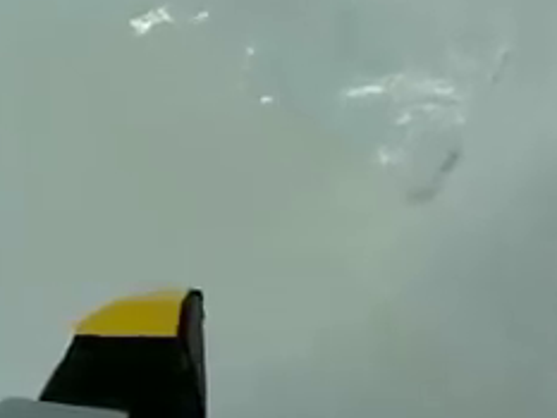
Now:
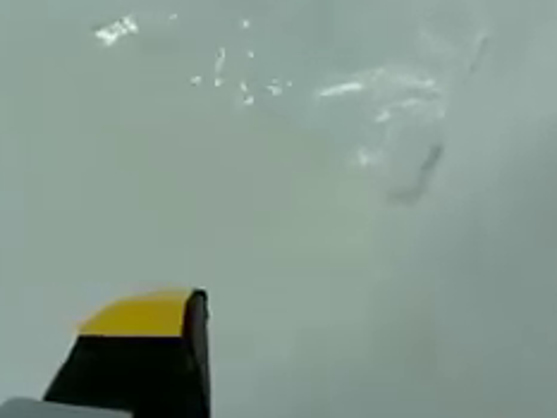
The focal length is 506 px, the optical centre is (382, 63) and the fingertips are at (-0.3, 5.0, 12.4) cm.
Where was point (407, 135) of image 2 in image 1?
[427, 138]
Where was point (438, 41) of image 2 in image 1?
[461, 56]
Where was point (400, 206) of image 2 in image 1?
[416, 206]
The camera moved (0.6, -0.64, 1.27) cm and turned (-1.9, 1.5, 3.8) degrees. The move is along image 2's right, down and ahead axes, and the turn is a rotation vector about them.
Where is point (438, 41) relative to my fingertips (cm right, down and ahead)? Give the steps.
In image 1: (461, 56)
Lens distortion: small
Corrected for the turn = (461, 56) rotated by (1.9, -1.5, -3.8) degrees = (446, 35)
Disparity in x = 446 − 438 = 8 px, too small to triangulate
Depth ≈ 36.5 cm
Right of the camera = (x − centre x) × depth ÷ focal length = (438 − 382) × 36.5 ÷ 506 = 4.0 cm
Down from the camera = (y − centre y) × depth ÷ focal length = (41 − 63) × 36.5 ÷ 506 = -1.6 cm
Offset = (right, down, depth) − fingertips = (4.0, -1.6, 36.5) − (-0.3, 5.0, 12.4) = (4.3, -6.6, 24.1) cm
Between the fingers? no
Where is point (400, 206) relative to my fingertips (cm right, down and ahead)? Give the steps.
In image 1: (416, 206)
Lens distortion: small
Corrected for the turn = (416, 206) rotated by (1.9, -1.5, -3.8) degrees = (411, 186)
Disparity in y = 186 − 206 = -20 px
Pixels from centre = 186 − 63 = 123 px
Depth = (focal length × move down − pixels from centre × move ahead) ÷ disparity = (506 × (-0.64) − 123 × 1.27) ÷ (-20) = (-323.84 − 156.21) ÷ (-20) = -480.05 ÷ (-20) = 24.0 cm
Right of the camera ≈ 0.9 cm
Down from the camera ≈ 7.0 cm
Offset = (right, down, depth) − fingertips = (0.9, 7.0, 24.0) − (-0.3, 5.0, 12.4) = (1.2, 2.0, 11.6) cm
Between the fingers? no
